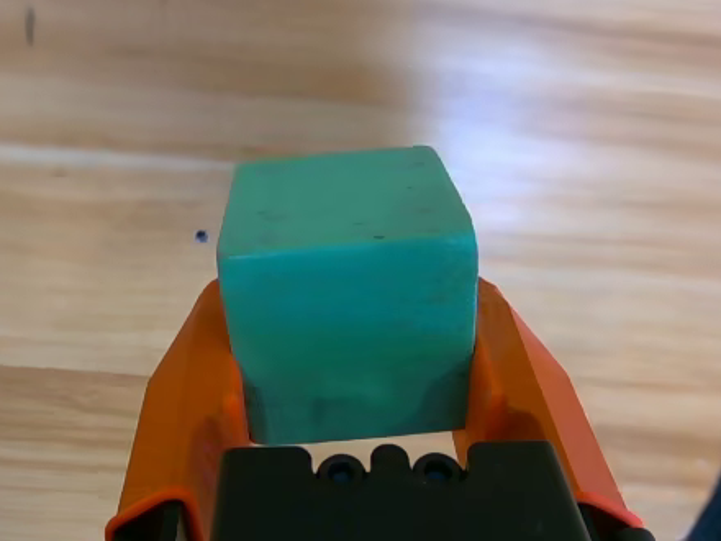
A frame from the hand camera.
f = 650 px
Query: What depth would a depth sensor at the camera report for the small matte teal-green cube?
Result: 10.7 centimeters
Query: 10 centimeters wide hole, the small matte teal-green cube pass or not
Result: yep
